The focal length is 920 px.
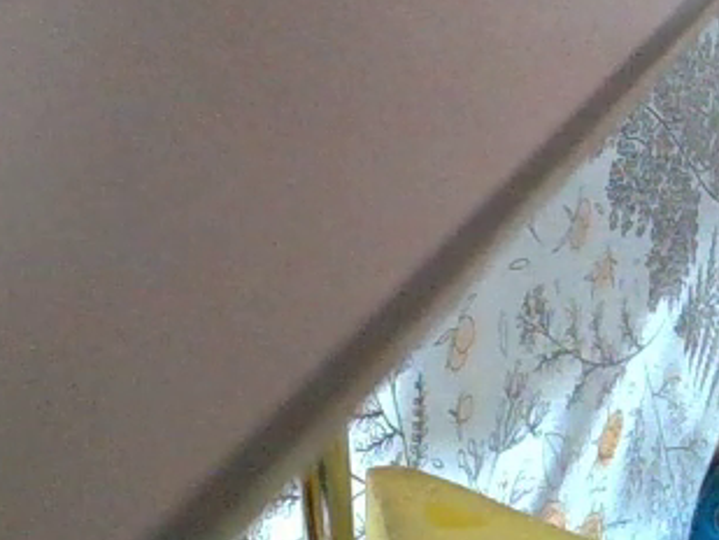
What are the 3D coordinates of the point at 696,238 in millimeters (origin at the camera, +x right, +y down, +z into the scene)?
(130, -13, 382)

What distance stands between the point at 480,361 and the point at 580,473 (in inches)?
3.73

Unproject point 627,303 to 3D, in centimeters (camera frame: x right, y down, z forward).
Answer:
(8.8, 1.0, 32.6)

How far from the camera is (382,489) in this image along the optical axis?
8.8cm

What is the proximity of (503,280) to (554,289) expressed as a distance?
0.034m

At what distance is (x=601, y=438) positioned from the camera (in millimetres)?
330

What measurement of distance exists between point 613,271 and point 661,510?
0.150m

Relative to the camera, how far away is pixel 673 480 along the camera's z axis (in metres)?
0.419

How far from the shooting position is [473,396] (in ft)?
0.797

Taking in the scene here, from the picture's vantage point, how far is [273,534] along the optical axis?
77mm

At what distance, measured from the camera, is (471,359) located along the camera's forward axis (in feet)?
0.782

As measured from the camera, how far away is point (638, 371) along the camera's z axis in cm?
35.1

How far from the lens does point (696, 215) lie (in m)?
0.377

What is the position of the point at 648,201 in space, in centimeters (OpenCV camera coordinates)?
(9.6, -2.4, 32.6)

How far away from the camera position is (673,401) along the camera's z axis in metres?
0.398

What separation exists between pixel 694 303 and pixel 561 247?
0.149 m
